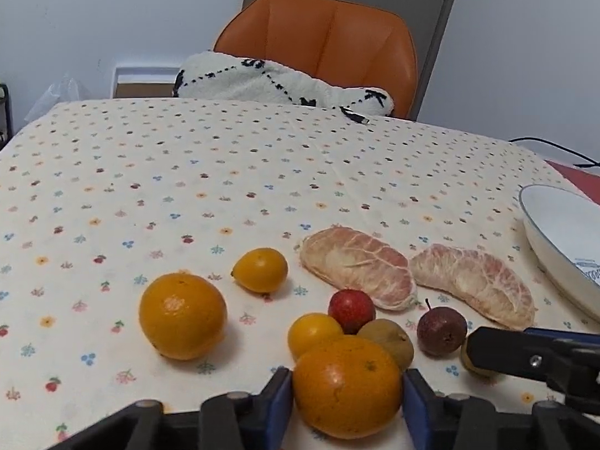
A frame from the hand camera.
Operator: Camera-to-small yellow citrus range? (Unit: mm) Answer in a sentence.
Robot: Looking through the camera, the small yellow citrus is about 205 mm away.
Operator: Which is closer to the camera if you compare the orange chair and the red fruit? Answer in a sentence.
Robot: Comparing the orange chair and the red fruit, the smaller distance from the camera belongs to the red fruit.
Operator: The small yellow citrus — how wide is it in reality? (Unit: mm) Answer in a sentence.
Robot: The real-world width of the small yellow citrus is close to 25 mm.
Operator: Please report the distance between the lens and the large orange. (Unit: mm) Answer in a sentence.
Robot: Relative to the camera, the large orange sits at a depth of 139 mm.
